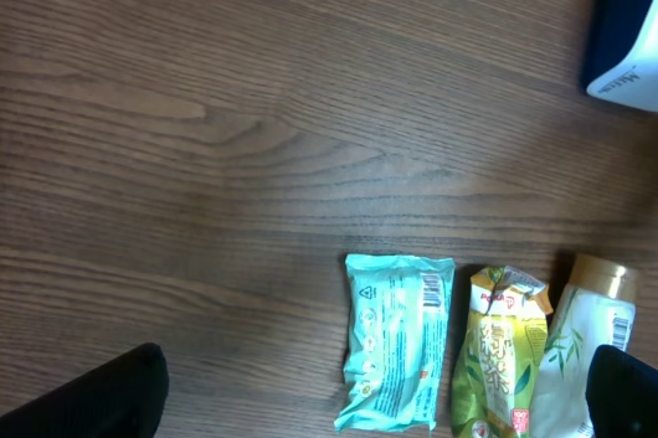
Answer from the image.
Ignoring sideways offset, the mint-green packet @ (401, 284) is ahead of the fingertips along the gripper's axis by 170mm.
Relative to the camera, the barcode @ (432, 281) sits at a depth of 297mm.
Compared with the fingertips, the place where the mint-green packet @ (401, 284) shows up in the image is higher.
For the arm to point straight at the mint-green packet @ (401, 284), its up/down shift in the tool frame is 93mm down.
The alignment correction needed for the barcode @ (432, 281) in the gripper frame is 45mm right and 95mm down.
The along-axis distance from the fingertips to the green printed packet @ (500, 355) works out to 139mm.
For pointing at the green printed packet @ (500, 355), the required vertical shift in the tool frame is down.
